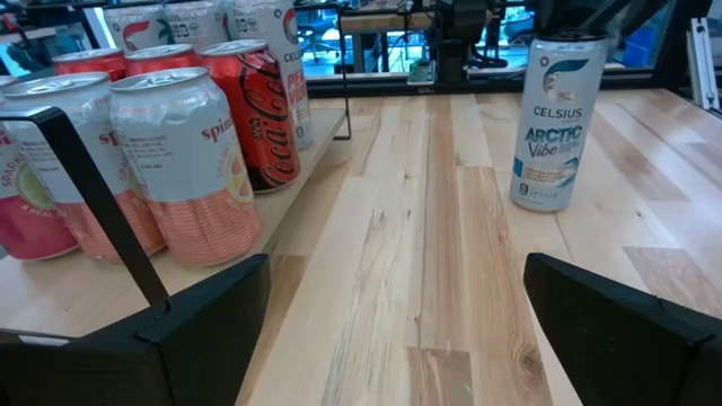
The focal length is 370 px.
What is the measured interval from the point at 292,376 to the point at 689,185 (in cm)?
45.1

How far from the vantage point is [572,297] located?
85mm

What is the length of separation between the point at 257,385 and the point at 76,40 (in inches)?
135.36

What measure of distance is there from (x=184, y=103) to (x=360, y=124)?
42.2 cm

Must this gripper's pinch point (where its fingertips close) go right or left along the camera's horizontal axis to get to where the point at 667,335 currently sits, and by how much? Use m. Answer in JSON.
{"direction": "right", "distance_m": 0.042}

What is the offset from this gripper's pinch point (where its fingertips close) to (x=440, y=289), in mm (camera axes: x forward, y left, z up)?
(188, -52, -47)

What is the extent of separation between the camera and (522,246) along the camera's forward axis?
332 millimetres

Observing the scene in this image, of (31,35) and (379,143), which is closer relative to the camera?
(379,143)

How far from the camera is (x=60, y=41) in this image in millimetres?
2603

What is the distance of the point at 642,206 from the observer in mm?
367

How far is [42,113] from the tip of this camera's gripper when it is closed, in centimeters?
14.3

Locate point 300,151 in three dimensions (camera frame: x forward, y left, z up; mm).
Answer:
(422, 73, 65)

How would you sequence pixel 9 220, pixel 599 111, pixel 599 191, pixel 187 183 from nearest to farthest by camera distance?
pixel 187 183 < pixel 9 220 < pixel 599 191 < pixel 599 111

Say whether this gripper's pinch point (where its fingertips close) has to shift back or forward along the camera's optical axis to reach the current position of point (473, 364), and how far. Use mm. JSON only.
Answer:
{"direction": "forward", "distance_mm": 130}

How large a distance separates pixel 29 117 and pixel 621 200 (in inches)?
18.31

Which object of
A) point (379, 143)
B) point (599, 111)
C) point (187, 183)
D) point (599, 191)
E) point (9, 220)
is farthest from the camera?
point (599, 111)

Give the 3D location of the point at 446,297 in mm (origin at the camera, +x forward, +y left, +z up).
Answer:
(289, -65, -71)

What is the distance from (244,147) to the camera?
12.44 inches

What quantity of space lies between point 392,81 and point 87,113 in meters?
0.601

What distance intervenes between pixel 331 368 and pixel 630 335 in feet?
0.682

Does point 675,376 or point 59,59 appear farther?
point 59,59

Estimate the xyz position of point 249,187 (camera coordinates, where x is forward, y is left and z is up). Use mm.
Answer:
(268, 84, 15)

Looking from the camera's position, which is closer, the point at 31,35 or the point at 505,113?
the point at 505,113

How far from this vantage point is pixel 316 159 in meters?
0.406

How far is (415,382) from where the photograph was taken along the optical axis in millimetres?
233

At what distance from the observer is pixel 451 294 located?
29.1cm

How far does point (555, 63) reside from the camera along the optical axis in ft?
0.951
